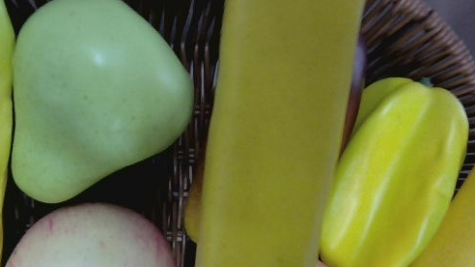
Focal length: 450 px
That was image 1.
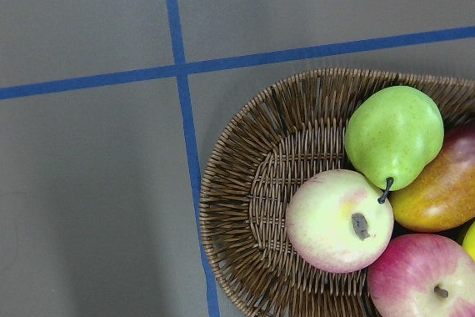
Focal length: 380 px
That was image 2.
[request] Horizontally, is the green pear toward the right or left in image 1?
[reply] left
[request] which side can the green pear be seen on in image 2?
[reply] right
